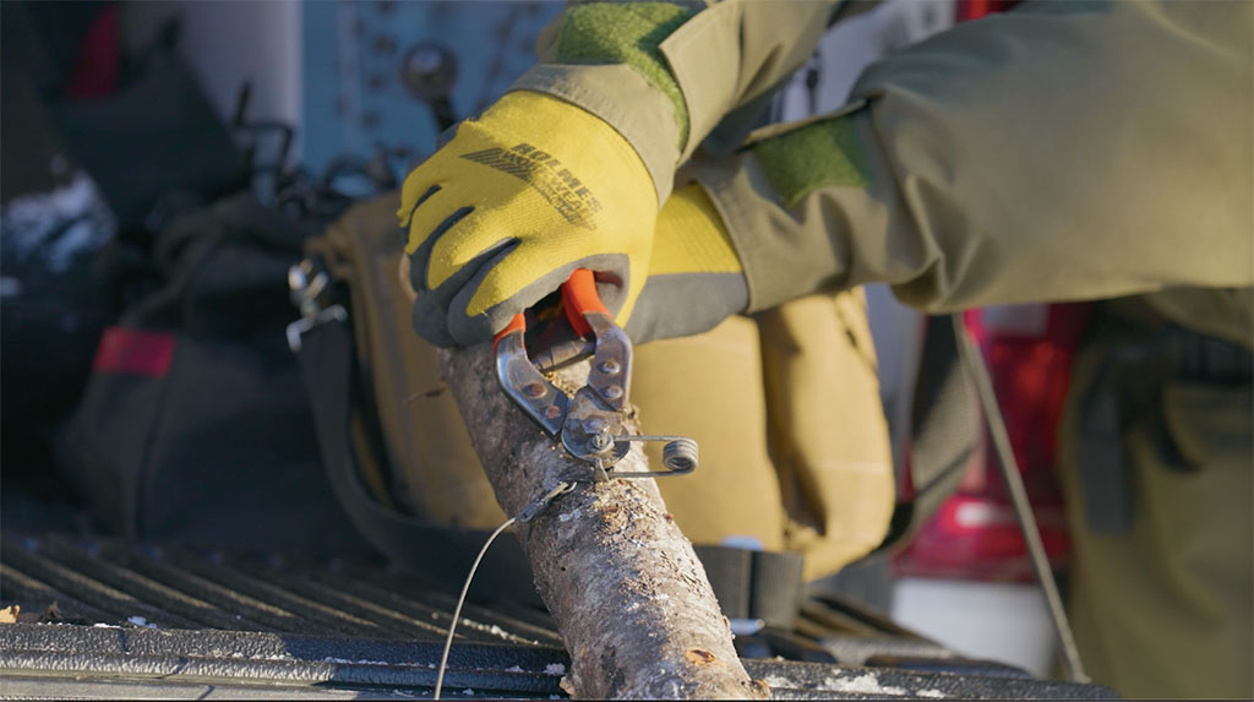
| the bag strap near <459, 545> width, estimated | 3.4 centimetres. |
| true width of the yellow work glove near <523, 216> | 12.0 centimetres. |
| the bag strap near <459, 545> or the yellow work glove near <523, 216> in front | The yellow work glove. |
